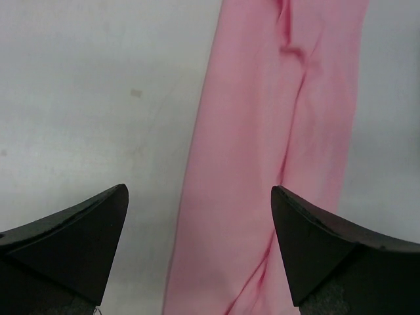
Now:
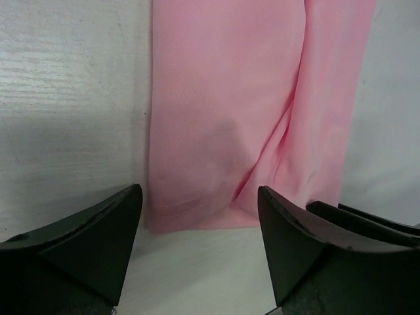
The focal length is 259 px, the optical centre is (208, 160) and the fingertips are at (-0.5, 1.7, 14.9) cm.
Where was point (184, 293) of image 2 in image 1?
out of view
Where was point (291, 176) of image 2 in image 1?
[264, 310]
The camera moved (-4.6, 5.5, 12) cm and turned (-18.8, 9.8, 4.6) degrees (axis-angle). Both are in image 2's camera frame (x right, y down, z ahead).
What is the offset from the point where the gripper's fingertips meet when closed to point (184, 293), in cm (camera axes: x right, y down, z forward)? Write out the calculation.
In image 1: out of view, so can't triangulate
Estimated depth ~ 18.2 cm
Right of the camera ~ -1.7 cm
Down from the camera ~ 9.5 cm
Offset = (right, down, depth) - fingertips = (-1.7, 9.5, 18.2) - (-0.5, 1.7, 14.9) = (-1.2, 7.8, 3.3) cm
If I closed now, would that point be between the fingertips? no
